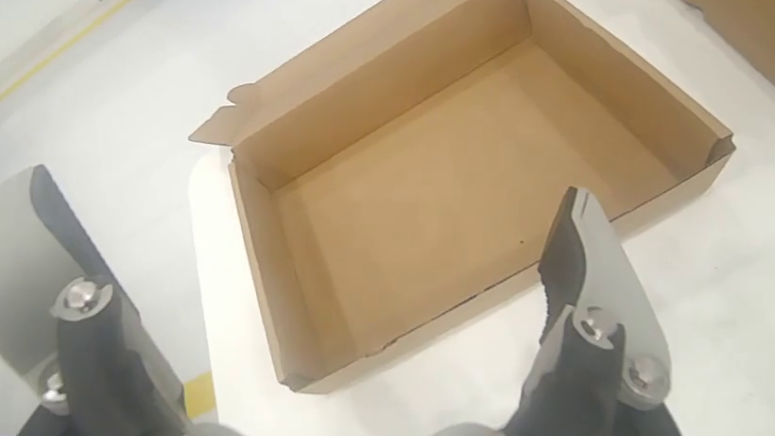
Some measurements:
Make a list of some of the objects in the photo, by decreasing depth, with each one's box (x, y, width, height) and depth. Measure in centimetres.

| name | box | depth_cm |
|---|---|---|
| small metal screw | [63, 279, 34, 33] | 8.1 |
| small metal screw | [624, 355, 46, 50] | 8.0 |

